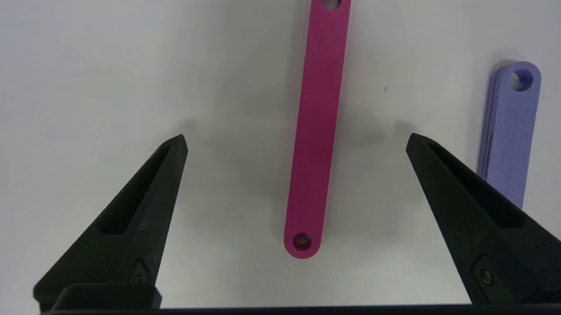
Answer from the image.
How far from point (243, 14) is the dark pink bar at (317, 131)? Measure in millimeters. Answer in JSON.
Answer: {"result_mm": 69}
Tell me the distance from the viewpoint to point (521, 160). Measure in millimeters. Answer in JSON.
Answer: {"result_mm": 129}
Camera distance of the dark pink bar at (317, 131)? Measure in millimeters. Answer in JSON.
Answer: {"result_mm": 130}
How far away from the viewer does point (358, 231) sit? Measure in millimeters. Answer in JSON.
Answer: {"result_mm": 142}
